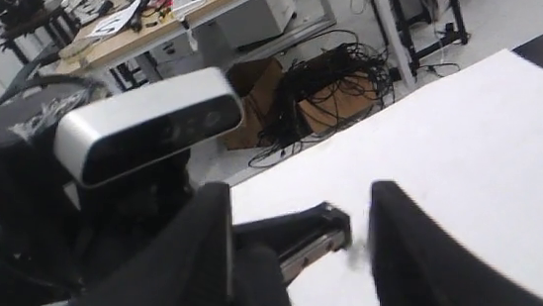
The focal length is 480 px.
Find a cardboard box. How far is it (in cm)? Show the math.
Location: (254, 80)
Opposite edges: (249, 147), (256, 60)
Size in pixels = √((256 - 249)² + (147 - 60)²) = 87 px
Real size ≈ 41.3 cm
Depth = focal length · real size / size in pixels = 480 · 41.3 / 87 = 227.9 cm
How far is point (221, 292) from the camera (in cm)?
10.6
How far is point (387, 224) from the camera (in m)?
0.101
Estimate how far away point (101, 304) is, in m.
0.068
